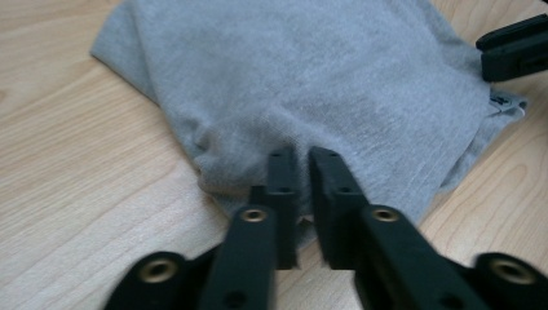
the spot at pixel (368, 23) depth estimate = 18.3 cm
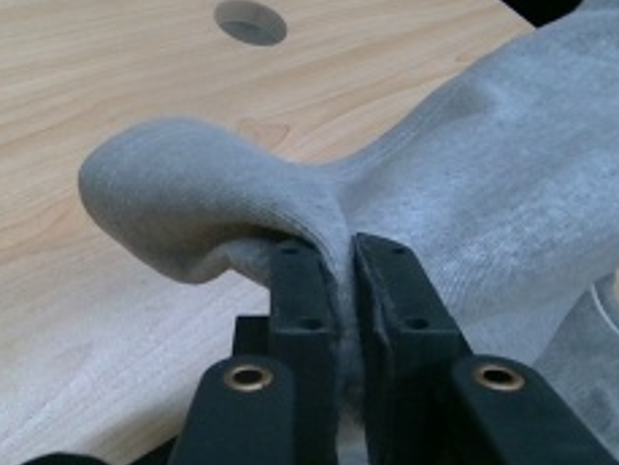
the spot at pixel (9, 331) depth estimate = 22.1 cm
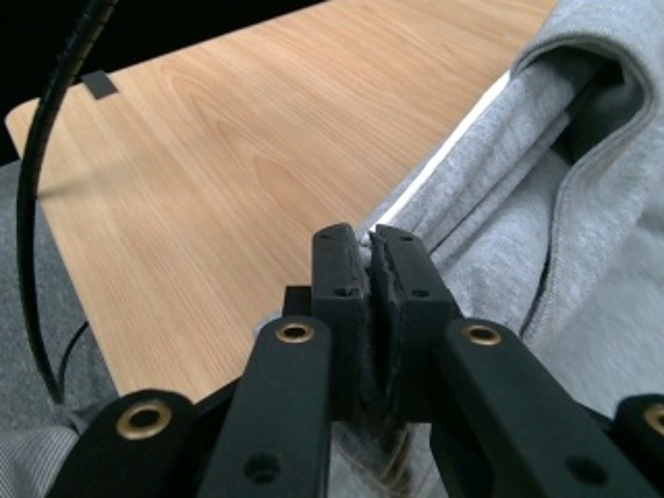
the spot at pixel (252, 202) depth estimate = 29.1 cm
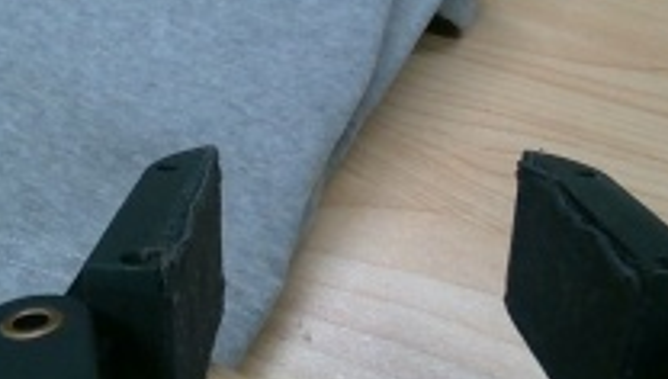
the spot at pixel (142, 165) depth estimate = 19.1 cm
